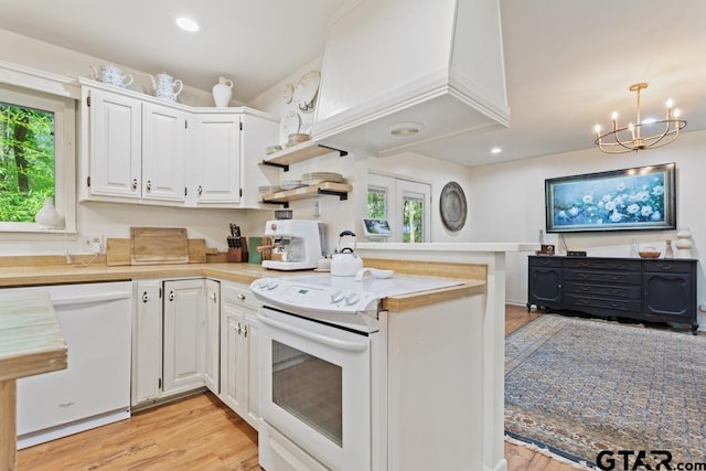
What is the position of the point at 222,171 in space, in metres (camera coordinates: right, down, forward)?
(-1.07, -0.52, 2.74)

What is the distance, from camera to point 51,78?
2.26 m

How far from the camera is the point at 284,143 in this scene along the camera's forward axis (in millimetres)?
2744

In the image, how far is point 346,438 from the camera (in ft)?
3.84

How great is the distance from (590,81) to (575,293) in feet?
9.61

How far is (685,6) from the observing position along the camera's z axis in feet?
6.37

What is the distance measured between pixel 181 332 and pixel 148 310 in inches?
10.1

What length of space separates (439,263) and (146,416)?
2036 mm

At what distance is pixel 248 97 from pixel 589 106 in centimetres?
341

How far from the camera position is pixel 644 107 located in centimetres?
342

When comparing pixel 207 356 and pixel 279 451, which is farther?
pixel 207 356

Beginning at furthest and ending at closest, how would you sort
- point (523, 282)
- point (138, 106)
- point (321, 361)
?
1. point (523, 282)
2. point (138, 106)
3. point (321, 361)

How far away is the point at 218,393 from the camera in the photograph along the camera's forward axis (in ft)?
7.07

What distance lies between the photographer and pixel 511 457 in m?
1.71

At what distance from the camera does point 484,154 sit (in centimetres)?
532

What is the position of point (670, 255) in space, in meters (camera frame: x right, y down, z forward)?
(4.00, 0.25, 4.22)

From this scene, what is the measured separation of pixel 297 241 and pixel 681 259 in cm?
445

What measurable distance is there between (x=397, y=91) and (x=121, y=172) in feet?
6.79

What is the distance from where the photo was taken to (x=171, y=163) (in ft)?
8.63

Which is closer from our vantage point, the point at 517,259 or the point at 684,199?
the point at 684,199

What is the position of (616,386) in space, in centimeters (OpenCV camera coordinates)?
(191, 110, 243)

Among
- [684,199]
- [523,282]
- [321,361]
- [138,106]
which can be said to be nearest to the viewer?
[321,361]

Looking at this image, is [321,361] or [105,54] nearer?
[321,361]
